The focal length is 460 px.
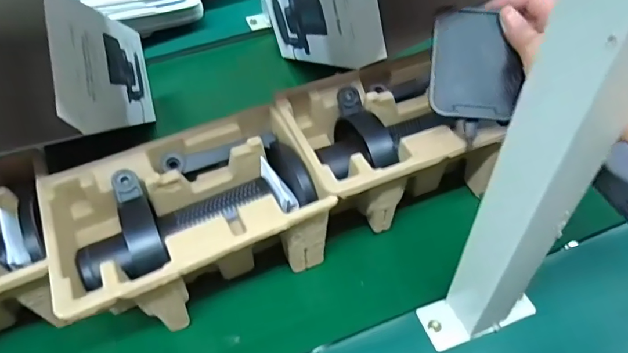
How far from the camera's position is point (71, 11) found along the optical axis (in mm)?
371

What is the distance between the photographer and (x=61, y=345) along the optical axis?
443 mm

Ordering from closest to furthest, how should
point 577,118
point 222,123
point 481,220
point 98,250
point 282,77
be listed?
point 577,118 < point 481,220 < point 98,250 < point 222,123 < point 282,77

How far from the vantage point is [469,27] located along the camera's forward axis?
1.317ft

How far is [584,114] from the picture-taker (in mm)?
208

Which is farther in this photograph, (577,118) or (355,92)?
(355,92)

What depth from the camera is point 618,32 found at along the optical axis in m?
0.178

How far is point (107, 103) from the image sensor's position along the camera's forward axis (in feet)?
1.442

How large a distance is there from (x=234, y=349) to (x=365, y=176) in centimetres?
21.5

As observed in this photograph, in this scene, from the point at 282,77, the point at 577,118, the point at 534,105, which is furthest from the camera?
the point at 282,77

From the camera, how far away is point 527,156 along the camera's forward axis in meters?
0.250

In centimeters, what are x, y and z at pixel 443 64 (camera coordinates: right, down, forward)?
(11.4, -9.9, 40.5)

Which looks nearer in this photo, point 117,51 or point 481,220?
point 481,220

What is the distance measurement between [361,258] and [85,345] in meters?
0.281

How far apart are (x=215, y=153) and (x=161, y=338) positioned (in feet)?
0.600

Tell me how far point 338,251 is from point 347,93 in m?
0.162

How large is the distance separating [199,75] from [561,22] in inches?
21.62

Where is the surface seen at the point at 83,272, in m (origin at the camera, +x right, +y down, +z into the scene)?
(-0.189, 0.079, 0.376)

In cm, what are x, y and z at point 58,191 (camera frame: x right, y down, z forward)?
(-22.0, 1.3, 39.7)

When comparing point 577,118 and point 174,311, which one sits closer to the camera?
point 577,118

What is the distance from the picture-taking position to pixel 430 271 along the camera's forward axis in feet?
1.543

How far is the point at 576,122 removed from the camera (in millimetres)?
213

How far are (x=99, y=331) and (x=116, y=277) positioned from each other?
134 mm
